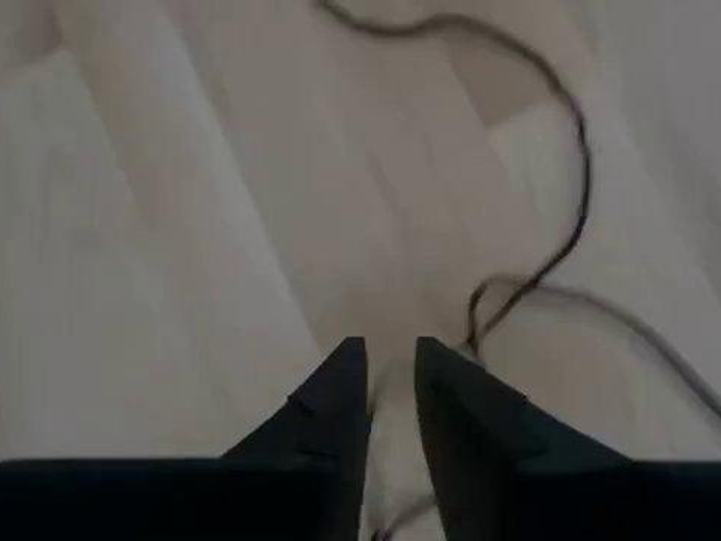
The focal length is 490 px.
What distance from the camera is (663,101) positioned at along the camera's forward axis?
0.16 meters

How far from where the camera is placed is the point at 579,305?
0.16 meters

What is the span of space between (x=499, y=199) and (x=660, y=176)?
0.05 meters

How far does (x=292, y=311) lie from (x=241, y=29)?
10.6cm

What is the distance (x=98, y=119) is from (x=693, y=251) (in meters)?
0.22

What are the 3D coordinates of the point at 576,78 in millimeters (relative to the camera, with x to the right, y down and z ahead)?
(73, -65, 167)

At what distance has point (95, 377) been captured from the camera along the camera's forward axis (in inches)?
7.05

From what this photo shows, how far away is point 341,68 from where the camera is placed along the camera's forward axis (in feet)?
0.57

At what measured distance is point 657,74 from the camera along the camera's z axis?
0.16m

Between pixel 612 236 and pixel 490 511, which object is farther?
pixel 612 236

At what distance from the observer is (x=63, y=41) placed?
18.7 centimetres

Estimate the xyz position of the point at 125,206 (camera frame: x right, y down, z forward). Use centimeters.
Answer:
(-8.9, -2.4, 18.1)

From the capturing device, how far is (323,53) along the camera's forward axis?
17.6 cm

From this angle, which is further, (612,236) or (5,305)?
(5,305)

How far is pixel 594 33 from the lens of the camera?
16.7 centimetres

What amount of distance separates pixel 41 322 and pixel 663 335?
223 mm

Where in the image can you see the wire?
(588, 178)
